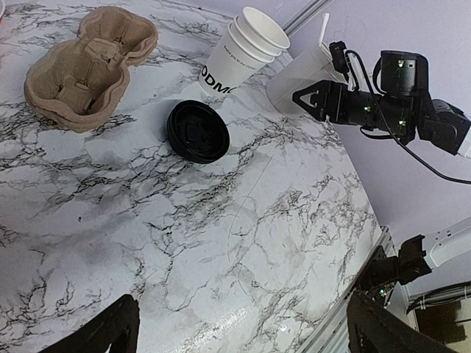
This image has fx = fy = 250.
Query: Tell me whether the round black lid is left or right of the end effector.
Result: left
Query: How far into the scene is the round black lid, counting from the camera? In cm, please.
Result: 33.7
Query: Give the vertical distance between the gripper's pointing direction and the round black lid in the hand-mounted camera view. In cm, please. Use signs: + is down.
Result: -1.1
